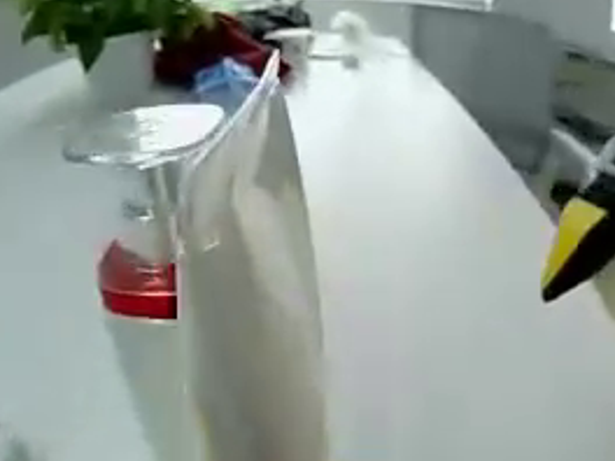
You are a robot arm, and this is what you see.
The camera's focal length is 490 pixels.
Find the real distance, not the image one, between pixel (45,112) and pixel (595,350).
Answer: About 93.5 cm apart.
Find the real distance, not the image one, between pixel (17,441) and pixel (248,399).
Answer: About 18.6 cm apart.
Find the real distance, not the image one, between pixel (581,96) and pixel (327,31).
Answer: About 121.2 cm apart.
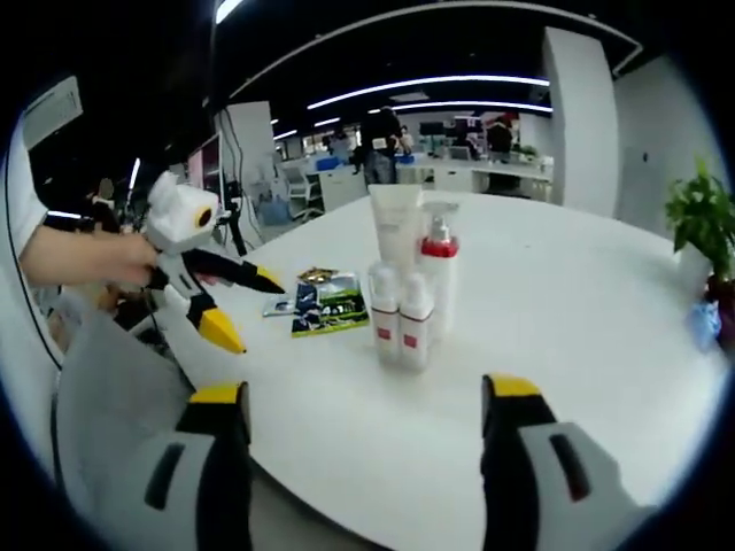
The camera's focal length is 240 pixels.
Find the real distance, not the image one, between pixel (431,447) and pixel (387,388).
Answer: About 8.3 cm apart.
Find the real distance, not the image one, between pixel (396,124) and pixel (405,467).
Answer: About 267.3 cm apart.
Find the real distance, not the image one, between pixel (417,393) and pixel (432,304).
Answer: About 9.6 cm apart.
